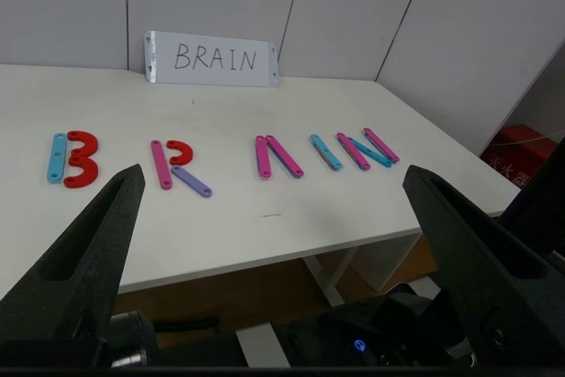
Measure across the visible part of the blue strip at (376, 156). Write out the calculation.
Actual size ≈ 9.8 cm
Edge pixels: (351, 141), (391, 165)
Size in pixels = √((391 − 351)² + (165 − 141)²) = 47 px
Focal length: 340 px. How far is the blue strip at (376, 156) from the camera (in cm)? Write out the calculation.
Distance = focal length × actual size ÷ size in pixels = 340 × 9.8 ÷ 47 = 70.9 cm
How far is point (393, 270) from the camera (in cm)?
124.1
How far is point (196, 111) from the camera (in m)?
0.72
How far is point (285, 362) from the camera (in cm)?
40.7
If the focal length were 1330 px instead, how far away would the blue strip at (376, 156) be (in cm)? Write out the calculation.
Distance = focal length × actual size ÷ size in pixels = 1330 × 9.8 ÷ 47 = 277.3 cm
